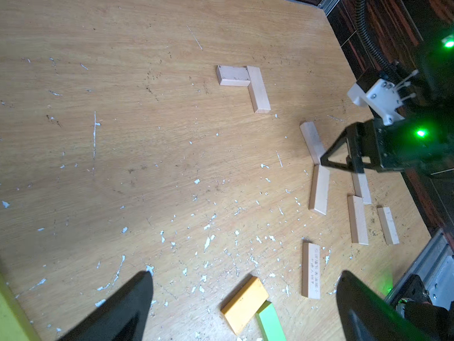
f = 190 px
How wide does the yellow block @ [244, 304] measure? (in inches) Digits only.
1.3
